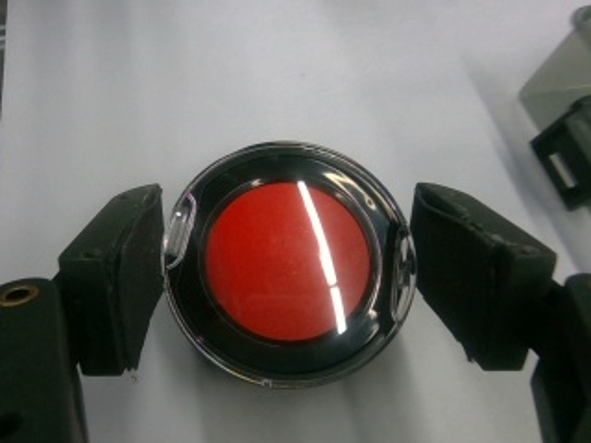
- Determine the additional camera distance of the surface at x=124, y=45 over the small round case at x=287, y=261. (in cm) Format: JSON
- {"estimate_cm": 6.2}
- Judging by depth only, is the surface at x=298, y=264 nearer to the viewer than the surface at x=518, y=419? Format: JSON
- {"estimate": true}
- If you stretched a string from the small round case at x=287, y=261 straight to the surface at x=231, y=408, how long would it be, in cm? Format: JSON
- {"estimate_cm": 4.4}
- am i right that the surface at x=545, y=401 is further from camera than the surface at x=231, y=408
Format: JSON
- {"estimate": false}
